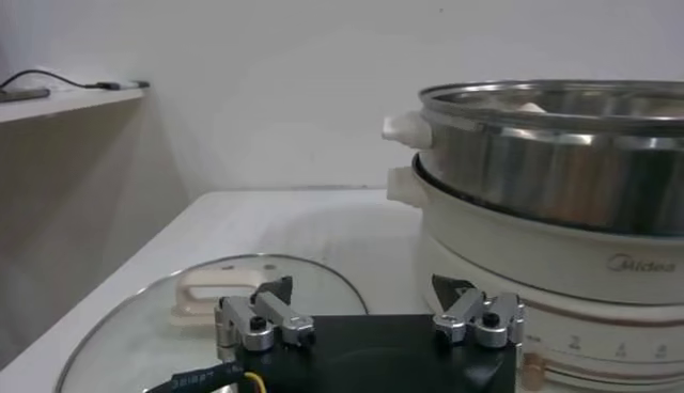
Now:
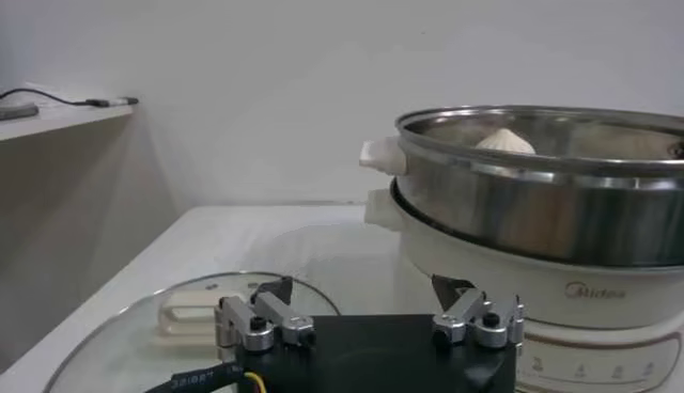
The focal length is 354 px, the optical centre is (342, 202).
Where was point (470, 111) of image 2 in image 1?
[495, 86]
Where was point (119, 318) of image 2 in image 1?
[137, 298]
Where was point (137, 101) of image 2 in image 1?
[148, 85]
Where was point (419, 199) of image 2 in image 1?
[445, 172]
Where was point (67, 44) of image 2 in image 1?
[78, 27]
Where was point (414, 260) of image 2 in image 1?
[438, 236]
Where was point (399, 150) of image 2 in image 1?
[423, 122]
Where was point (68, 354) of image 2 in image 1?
[87, 333]
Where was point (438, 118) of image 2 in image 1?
[462, 93]
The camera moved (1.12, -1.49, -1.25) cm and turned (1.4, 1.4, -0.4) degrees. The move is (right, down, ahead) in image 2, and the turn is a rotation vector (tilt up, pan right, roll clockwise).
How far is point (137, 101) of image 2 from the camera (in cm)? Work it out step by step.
Match in image 1: (148, 85)
Lens distortion: small
With the camera's turn undone = (148, 85) rotated by (-1.4, -1.4, 0.4) degrees = (139, 92)
Parallax in y = 92 − 101 = -9 px, too small to triangulate
Depth by eye ≈ 70.1 cm
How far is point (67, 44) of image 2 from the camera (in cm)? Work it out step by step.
Match in image 1: (78, 27)
Lens distortion: small
With the camera's turn undone = (78, 27) rotated by (-1.4, -1.4, 0.4) degrees = (69, 33)
Parallax in y = 33 − 44 = -11 px
Pixels from centre = 33 − 202 = -169 px
Depth = (focal length × move down − pixels from centre × move ahead) / parallax = (354 × (-1.49) − (-169) × (-1.25)) / (-11) = (-527.46 − 211.25) / (-11) = -738.71 / (-11) = 67.2 cm
